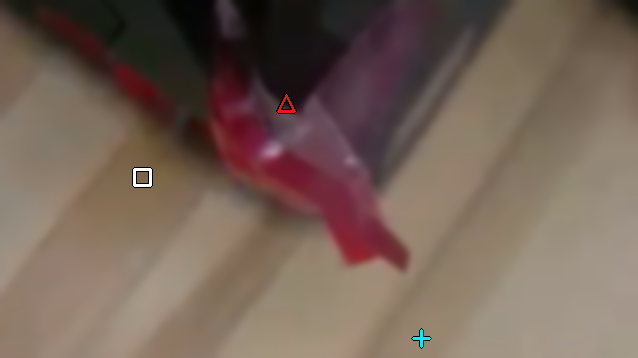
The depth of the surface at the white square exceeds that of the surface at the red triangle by 167 mm.
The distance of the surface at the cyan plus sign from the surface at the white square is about 141 mm.
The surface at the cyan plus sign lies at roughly 272 mm from the camera.
